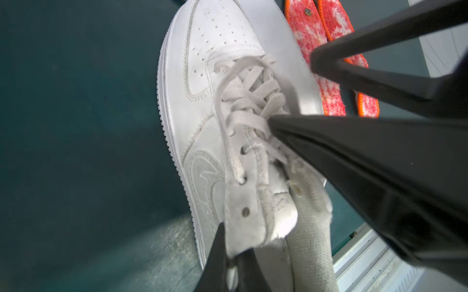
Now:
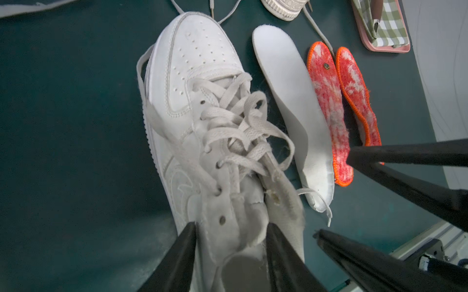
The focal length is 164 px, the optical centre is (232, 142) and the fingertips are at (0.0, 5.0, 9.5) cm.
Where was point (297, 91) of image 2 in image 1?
[279, 44]
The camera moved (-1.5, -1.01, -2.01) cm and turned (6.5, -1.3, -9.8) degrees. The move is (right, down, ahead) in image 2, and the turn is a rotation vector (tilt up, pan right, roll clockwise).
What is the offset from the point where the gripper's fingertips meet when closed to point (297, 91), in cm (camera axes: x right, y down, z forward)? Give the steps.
In image 1: (279, 44)
Lens distortion: small, but non-square pixels can throw off triangulation
Depth ≈ 22.2 cm
Right of the camera ≈ 8.8 cm
Down from the camera ≈ -6.4 cm
From the fingertips = (right, down, depth) − fingertips = (8.8, -6.4, 22.2) − (0.0, 5.0, 9.5) = (8.8, -11.4, 12.7) cm
Would closing now pinch that exact spot? no
